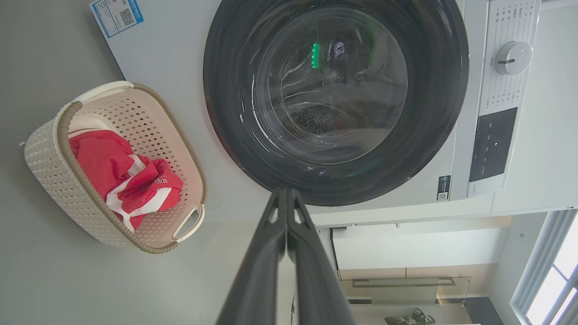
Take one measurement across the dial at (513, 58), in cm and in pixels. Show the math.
Actual span ≈ 5.5 cm
Endpoints: (513, 74), (514, 40)
Span in the image = √((514 - 513)² + (74 - 40)²) = 34 px
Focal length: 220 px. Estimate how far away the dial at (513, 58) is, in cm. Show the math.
Distance from the camera = focal length · actual span / span in the image = 220 · 5.5 / 34 = 35.6 cm
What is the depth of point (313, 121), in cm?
51.0
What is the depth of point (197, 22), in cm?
41.5
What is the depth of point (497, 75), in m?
0.372
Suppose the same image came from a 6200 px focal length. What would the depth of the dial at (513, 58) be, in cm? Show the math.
Distance from the camera = focal length · actual span / span in the image = 6200 · 5.5 / 34 = 1002.9 cm
